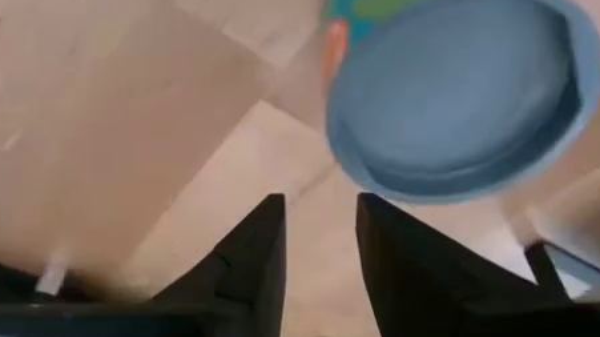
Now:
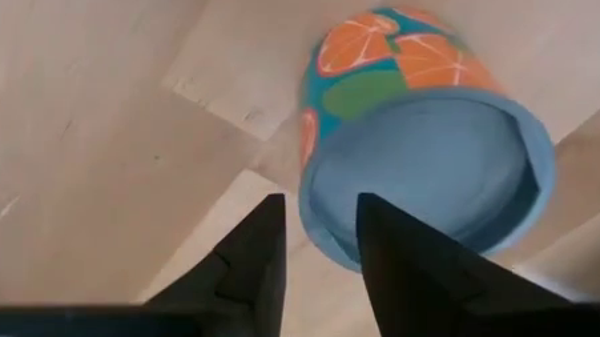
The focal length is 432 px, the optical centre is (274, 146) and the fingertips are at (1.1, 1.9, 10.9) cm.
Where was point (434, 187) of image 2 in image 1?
[464, 105]
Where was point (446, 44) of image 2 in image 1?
out of view
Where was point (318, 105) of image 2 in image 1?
[348, 14]
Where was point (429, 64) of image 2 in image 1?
out of view
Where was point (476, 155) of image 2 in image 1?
[512, 68]
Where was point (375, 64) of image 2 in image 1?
out of view
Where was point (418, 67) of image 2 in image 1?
out of view
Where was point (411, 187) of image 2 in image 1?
[440, 105]
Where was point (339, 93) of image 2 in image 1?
out of view
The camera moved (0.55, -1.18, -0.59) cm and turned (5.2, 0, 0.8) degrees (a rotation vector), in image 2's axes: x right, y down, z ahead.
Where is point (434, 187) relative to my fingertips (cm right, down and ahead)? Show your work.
Same point in image 1: (464, 105)
Lens distortion: small
Corrected for the turn = (464, 105) rotated by (-5.2, 0, -0.8) degrees = (463, 142)
Parallax in y = 142 - 187 = -45 px
Pixels from centre = 142 - 146 = -4 px
Depth = (focal length * move down - pixels from centre * move ahead) / parallax = (432 * (-1.18) - (-4) * (-0.59)) / (-45) = (-509.76 - 2.36) / (-45) = -512.12 / (-45) = 11.4 cm
Right of the camera = (x - centre x) * depth / focal length = (434 - 274) * 11.4 / 432 = 4.2 cm
Down from the camera = (y - centre y) * depth / focal length = (187 - 146) * 11.4 / 432 = 1.1 cm
From the fingertips = (right, down, depth) - fingertips = (4.2, 1.1, 11.4) - (1.1, 1.9, 10.9) = (3.1, -0.8, 0.5) cm
Would the fingertips close on that exact spot? maybe
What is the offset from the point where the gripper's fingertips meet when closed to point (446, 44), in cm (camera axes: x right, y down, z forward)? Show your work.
Same point in image 1: out of view, so can't triangulate
Estimated depth ≈ 11.5 cm
Right of the camera = (x - centre x) * depth / focal length = (446 - 274) * 11.5 / 432 = 4.6 cm
Down from the camera = (y - centre y) * depth / focal length = (44 - 146) * 11.5 / 432 = -2.7 cm
From the fingertips = (right, down, depth) - fingertips = (4.6, -2.7, 11.5) - (1.1, 1.9, 10.9) = (3.5, -4.6, 0.6) cm
Would the fingertips close on that exact spot? no
